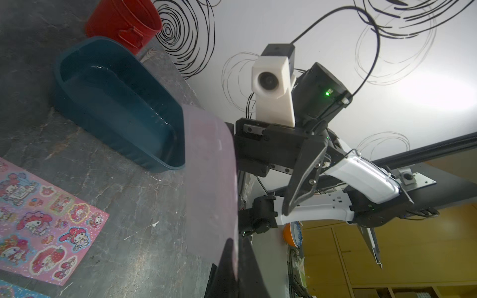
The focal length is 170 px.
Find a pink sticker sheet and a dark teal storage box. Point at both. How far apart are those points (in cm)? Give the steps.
Pink sticker sheet: pixel (50, 225), depth ≈ 21.0 cm
Dark teal storage box: pixel (110, 95), depth ≈ 32.8 cm
Gap across the image ≈ 19.0 cm
Depth gap = 32.8 − 21.0 = 11.8 cm
Distance = √(gap across the image² + depth gap²) = √(19.0² + 11.8²) = 22.4 cm
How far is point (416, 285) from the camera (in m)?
2.181
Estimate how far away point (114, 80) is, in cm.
34.5
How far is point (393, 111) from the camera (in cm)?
57.7
